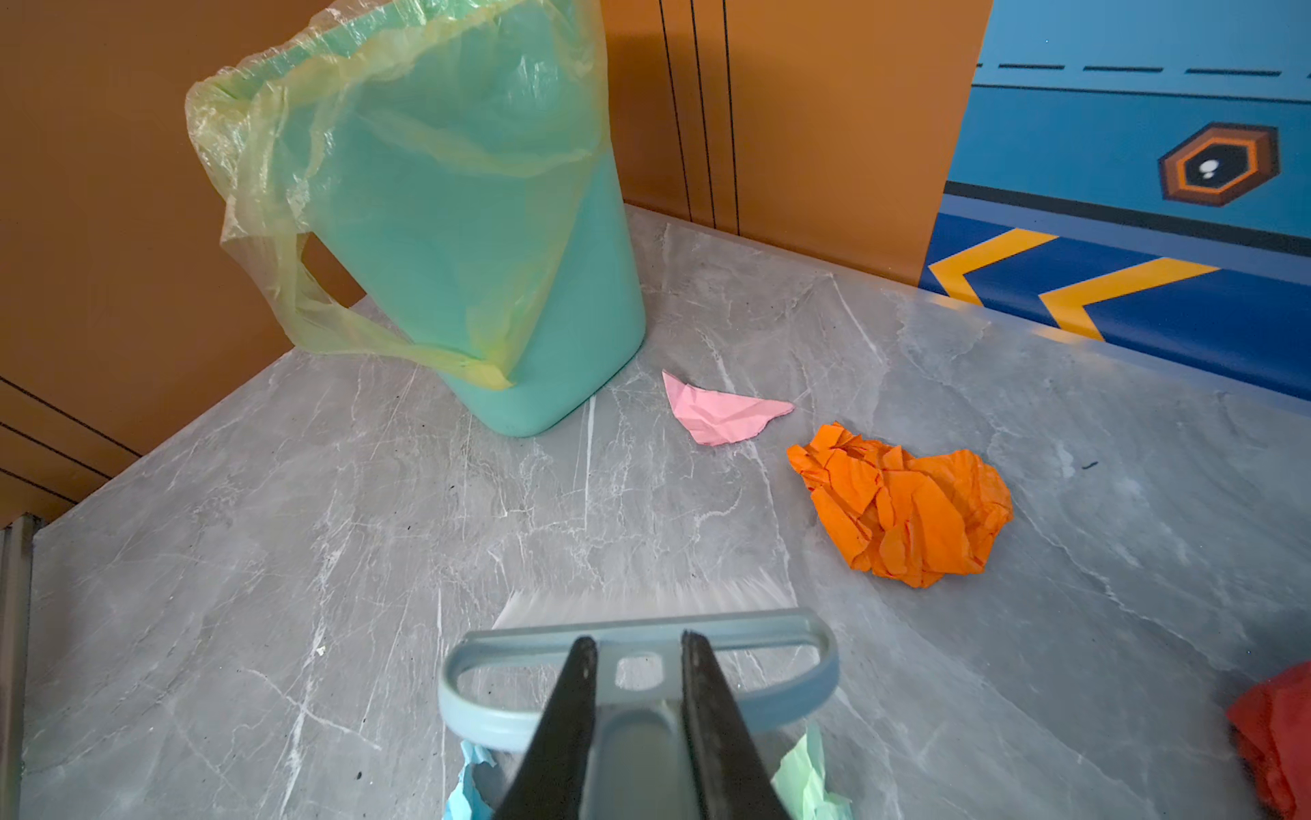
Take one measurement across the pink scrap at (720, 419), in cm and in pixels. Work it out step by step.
Actual size ~ 4.5 cm
Edges: (714, 446), (727, 393)
Apparent size = sqrt((727 - 714)**2 + (446 - 393)**2) = 55 px
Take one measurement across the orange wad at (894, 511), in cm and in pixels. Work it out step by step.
Actual size ~ 8.0 cm
Edges: (880, 576), (907, 452)
Apparent size = sqrt((907 - 880)**2 + (576 - 452)**2) = 127 px
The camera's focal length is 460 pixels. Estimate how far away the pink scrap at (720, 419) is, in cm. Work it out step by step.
Distance = focal length * actual size / apparent size = 460 * 4.5 / 55 = 37.6 cm
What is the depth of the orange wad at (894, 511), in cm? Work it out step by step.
Distance = focal length * actual size / apparent size = 460 * 8.0 / 127 = 29.0 cm
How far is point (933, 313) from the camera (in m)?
0.387
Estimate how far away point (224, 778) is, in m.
0.294
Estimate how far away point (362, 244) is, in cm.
24.6
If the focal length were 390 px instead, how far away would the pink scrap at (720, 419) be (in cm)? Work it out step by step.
Distance = focal length * actual size / apparent size = 390 * 4.5 / 55 = 31.9 cm
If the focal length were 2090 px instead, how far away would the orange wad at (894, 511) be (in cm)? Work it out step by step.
Distance = focal length * actual size / apparent size = 2090 * 8.0 / 127 = 131.7 cm
